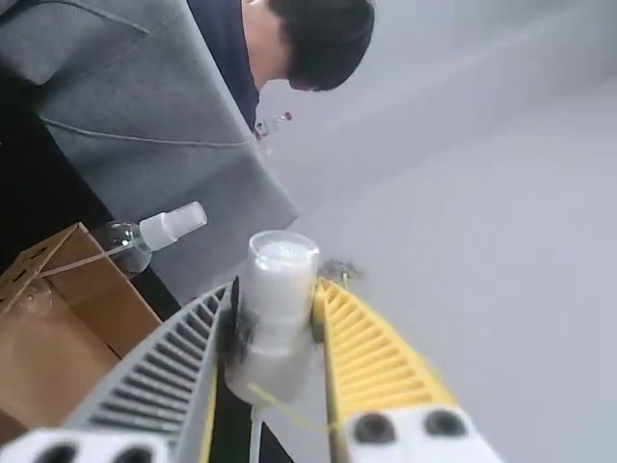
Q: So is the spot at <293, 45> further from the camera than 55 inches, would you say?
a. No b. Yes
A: a. No
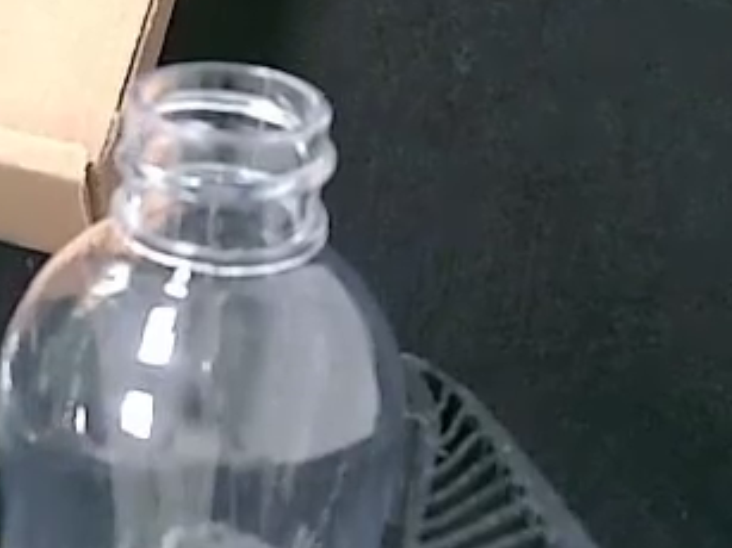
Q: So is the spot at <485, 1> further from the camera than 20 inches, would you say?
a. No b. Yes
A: a. No
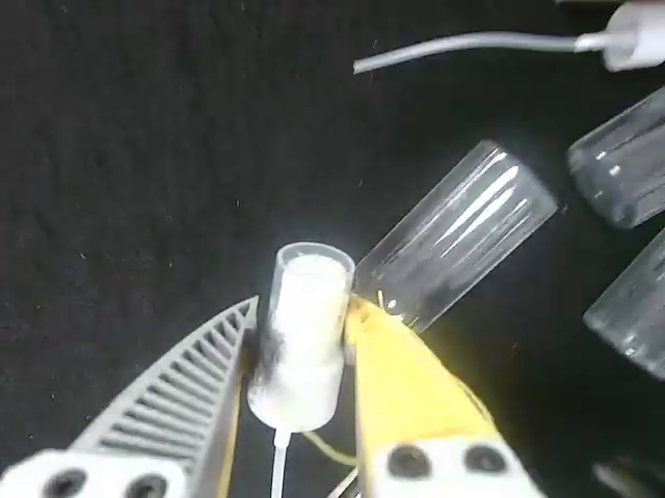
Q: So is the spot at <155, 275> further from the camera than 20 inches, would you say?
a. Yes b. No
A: b. No
